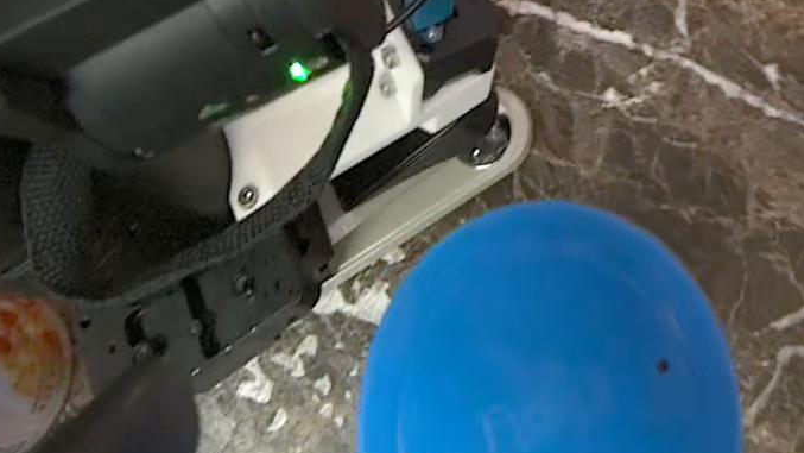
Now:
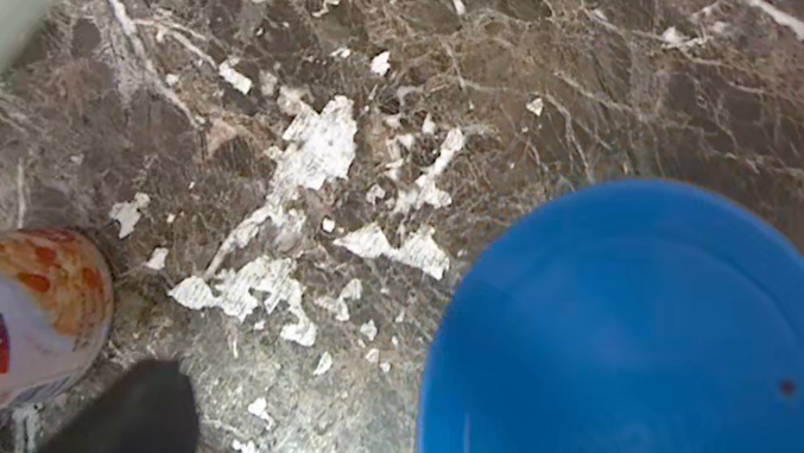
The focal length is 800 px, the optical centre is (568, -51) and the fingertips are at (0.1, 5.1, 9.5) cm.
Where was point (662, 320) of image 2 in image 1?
[568, 315]
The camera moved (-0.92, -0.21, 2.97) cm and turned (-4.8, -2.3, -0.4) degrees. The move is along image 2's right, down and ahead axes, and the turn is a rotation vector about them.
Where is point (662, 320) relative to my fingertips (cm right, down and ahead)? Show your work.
Same point in image 1: (568, 315)
Lens distortion: small
Corrected for the turn = (568, 315) rotated by (4.8, 2.3, 0.4) degrees = (597, 237)
Shift in y = 237 - 320 = -83 px
Pixels from centre = 237 - (-51) = 288 px
Depth = (focal length × move down - pixels from centre × move ahead) / shift = (800 × (-0.21) - 288 × 2.97) / (-83) = (-168 - 855.36) / (-83) = -1023.36 / (-83) = 12.3 cm
Right of the camera ≈ 1.5 cm
Down from the camera ≈ 5.3 cm
From the fingertips = (right, down, depth) - fingertips = (1.5, 5.3, 12.3) - (0.1, 5.1, 9.5) = (1.4, 0.2, 2.8) cm
Would the fingertips close on that exact spot? no
